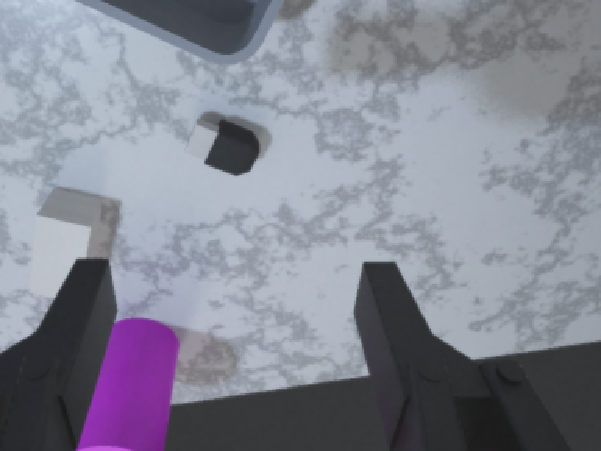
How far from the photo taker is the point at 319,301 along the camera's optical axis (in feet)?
1.116

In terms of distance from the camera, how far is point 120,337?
32.4 centimetres

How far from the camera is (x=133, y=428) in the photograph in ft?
0.924

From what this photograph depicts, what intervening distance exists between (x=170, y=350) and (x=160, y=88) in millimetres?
188

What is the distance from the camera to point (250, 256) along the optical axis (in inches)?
12.21

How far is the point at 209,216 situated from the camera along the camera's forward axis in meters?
0.287

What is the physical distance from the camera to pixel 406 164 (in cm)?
27.7

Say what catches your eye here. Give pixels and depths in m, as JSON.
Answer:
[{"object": "cylinder", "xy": [128, 412], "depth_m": 0.286}, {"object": "block", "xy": [63, 237], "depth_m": 0.255}, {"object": "plug", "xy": [224, 145], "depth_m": 0.238}]

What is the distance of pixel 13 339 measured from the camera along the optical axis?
1.120 ft

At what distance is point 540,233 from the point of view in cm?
31.7

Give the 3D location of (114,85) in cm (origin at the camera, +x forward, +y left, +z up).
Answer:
(22.9, 9.7, 7.2)

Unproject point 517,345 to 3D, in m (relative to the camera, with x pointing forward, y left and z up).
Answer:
(0.383, -0.153, -0.083)
